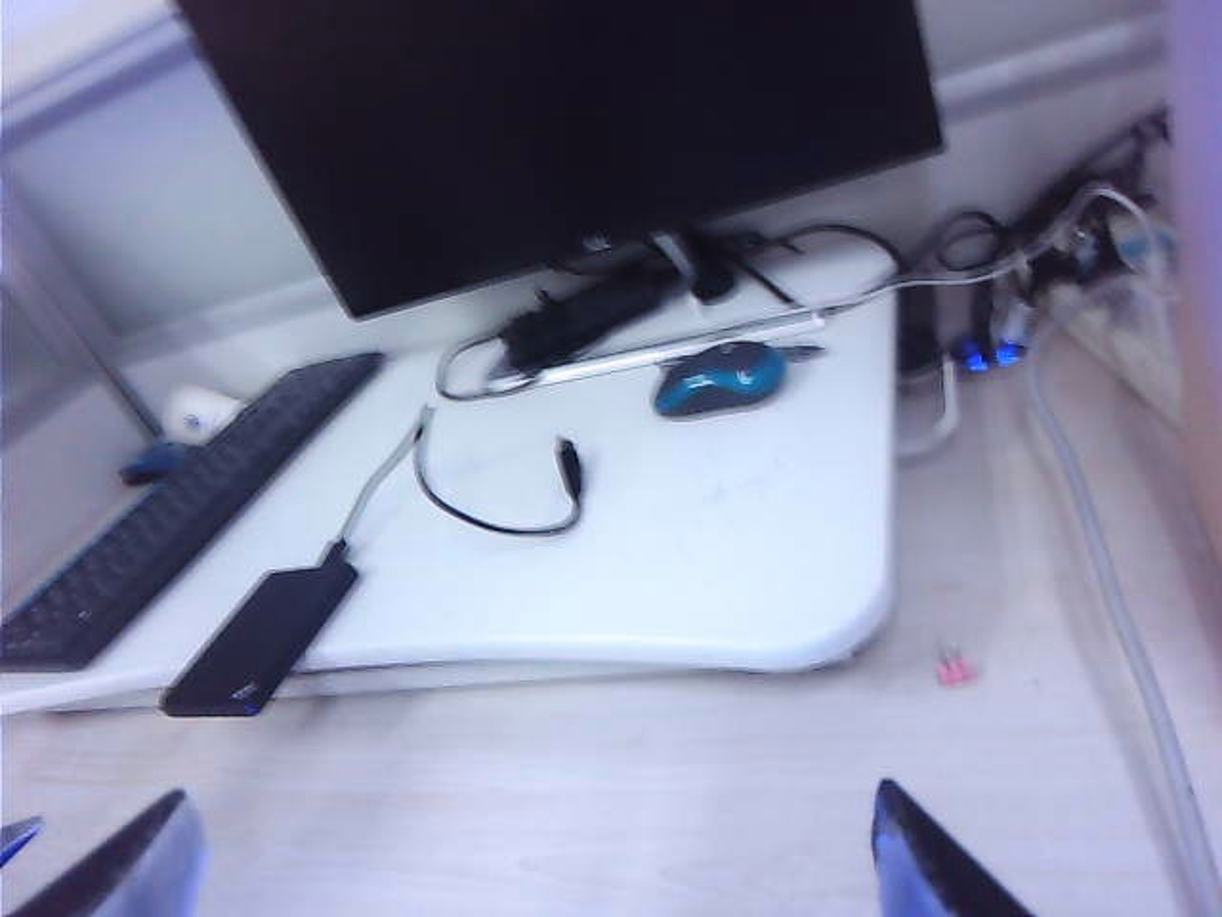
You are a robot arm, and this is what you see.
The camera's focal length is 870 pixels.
### How long is the mouse @ <720, 379>, measured along its longest visible side? Measure in cm. Digits only.
9.0

### The mouse @ <720, 379> width? Measure in cm. Digits only.
4.5

### How far off is the portable hard drive @ <258, 640> from whoever took this picture? Measure in cm. Digits only.
54.9

